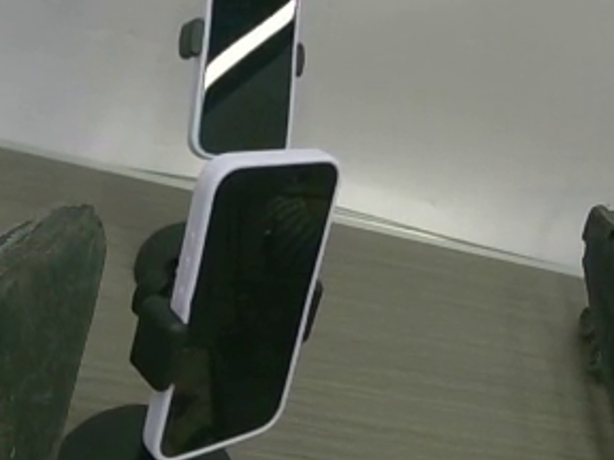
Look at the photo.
Q1. How far back is pixel (75, 50) relative to pixel (184, 326), as seen by the camera? Roughly is fine.
A1. about 38 cm

Q2. What is the depth value of pixel (585, 73)? Roughly is fine.
A2. about 76 cm

Q3. From where this photo was taken, how far away is pixel (256, 456)? Roughly is fine.
A3. about 57 cm

Q4. is pixel (231, 122) closer than 95 cm to the camera
Yes or no?
A4. yes

Q5. Guess how far pixel (574, 218) is from the lens. Roughly is fine.
A5. about 86 cm

Q6. Depth to pixel (525, 171), please. Roughly is fine.
A6. about 82 cm

Q7. Determine the distance from pixel (256, 456) to pixel (574, 218). Roughly is fine.
A7. about 45 cm

